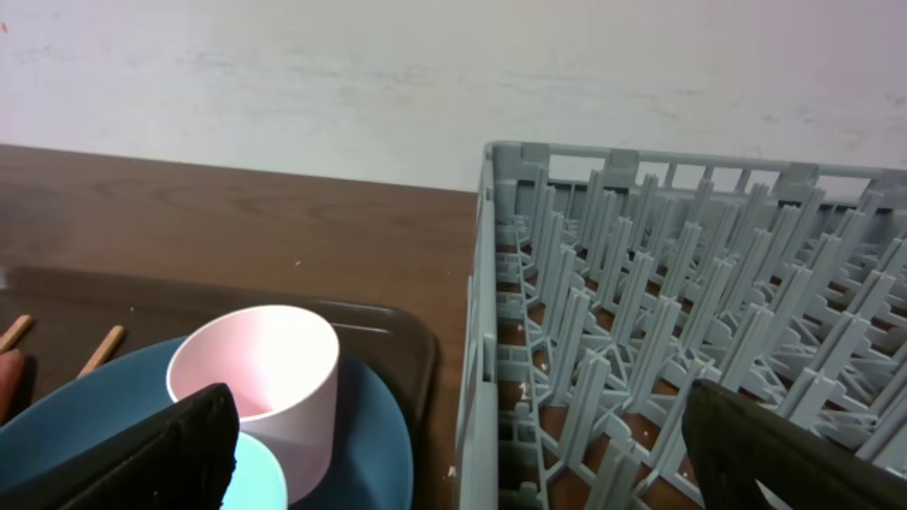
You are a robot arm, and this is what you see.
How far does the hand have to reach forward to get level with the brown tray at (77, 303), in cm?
24.6 centimeters.

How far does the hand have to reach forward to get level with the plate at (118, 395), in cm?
12.2 centimeters.

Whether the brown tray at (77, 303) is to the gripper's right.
No.

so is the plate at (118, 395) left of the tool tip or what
Yes.

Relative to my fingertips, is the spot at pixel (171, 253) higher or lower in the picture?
Higher.

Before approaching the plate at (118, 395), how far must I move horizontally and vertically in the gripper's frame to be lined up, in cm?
18.3 centimeters to the left, 10.5 centimeters down.

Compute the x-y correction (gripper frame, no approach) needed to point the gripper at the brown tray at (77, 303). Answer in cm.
30.5 centimeters to the left, 12.1 centimeters down.

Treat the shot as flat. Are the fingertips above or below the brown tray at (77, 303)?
Below.

